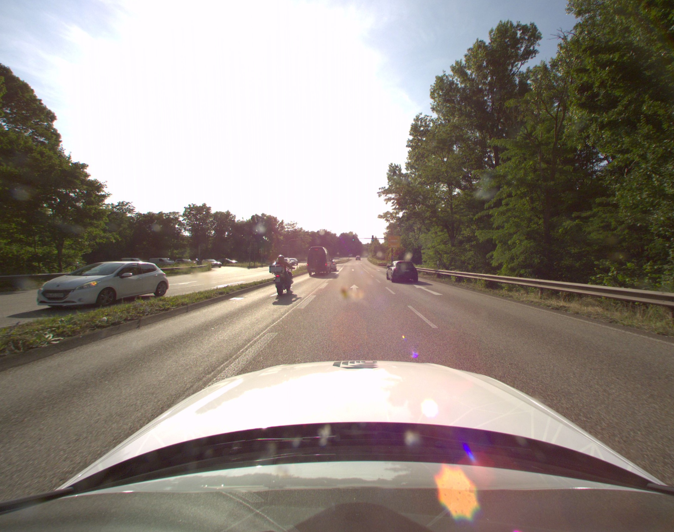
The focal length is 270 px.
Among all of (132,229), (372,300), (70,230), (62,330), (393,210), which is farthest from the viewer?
(132,229)

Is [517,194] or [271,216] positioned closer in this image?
[517,194]

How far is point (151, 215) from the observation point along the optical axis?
7647 centimetres

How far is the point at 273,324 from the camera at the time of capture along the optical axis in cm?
677

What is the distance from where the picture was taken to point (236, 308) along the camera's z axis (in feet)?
29.6

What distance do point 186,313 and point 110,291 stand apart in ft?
10.1

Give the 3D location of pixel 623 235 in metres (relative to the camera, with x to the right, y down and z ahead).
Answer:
(12.03, -1.24, 10.64)

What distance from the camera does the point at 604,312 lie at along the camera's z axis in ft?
21.6

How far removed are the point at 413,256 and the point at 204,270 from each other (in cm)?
5067

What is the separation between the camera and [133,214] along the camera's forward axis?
7460cm

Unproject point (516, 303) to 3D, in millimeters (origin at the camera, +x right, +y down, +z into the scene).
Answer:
(6003, 1239, 8738)

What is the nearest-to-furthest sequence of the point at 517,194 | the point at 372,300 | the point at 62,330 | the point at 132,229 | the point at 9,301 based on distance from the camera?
the point at 62,330 < the point at 372,300 < the point at 9,301 < the point at 517,194 < the point at 132,229

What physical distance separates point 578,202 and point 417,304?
2680 cm

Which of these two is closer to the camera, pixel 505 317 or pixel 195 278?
pixel 505 317

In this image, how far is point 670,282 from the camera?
6786mm

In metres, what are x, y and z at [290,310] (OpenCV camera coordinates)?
(-1.38, 1.34, 8.36)

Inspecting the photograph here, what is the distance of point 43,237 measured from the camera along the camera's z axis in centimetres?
1918

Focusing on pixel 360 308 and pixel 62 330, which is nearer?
pixel 62 330

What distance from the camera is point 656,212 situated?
22.6ft

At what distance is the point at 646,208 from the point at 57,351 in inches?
561

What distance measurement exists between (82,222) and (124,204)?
6502cm

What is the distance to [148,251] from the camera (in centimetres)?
7291

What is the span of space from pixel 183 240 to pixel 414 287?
242ft
